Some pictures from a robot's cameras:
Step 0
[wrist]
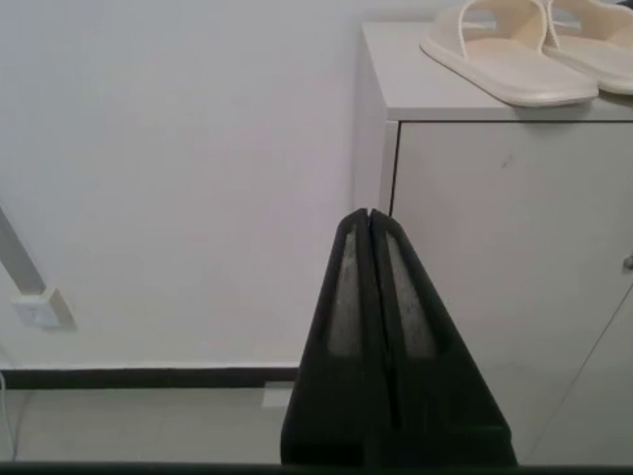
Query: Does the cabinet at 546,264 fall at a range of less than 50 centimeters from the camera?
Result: Yes
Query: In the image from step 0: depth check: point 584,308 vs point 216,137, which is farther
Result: Point 216,137
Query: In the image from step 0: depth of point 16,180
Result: 52.7 centimeters
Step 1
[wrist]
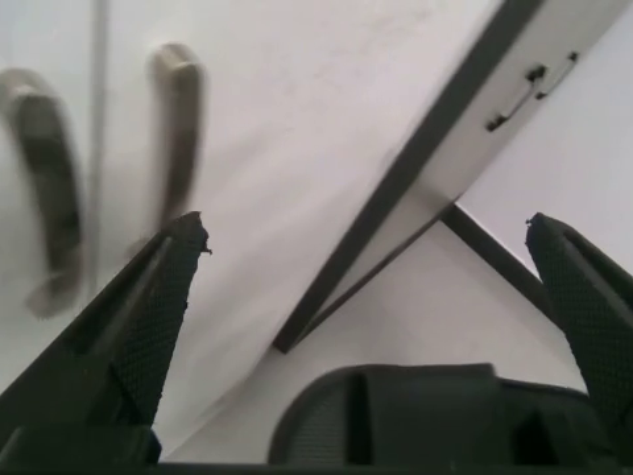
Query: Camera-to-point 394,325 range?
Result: 84.3 centimeters
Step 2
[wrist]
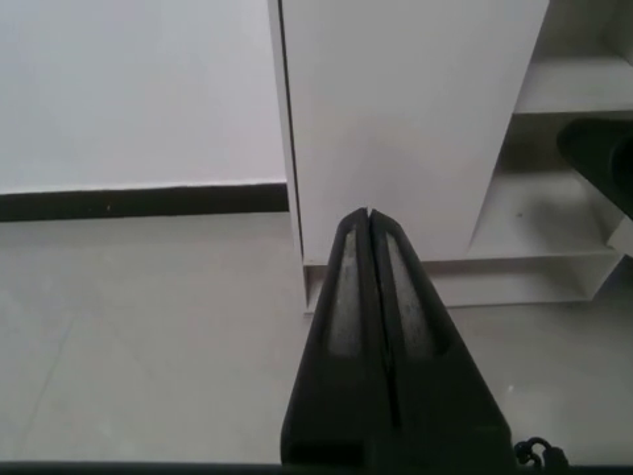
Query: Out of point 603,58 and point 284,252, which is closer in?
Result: Point 603,58
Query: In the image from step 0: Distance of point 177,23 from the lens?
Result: 42.9 centimeters
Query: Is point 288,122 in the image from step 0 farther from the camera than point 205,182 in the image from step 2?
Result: No
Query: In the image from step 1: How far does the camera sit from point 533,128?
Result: 84.4 centimeters
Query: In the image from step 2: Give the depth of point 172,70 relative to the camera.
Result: 56.0 centimeters
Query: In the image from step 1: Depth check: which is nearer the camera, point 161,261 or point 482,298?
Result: Point 161,261
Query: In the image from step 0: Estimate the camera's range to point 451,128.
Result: 24.4 centimeters
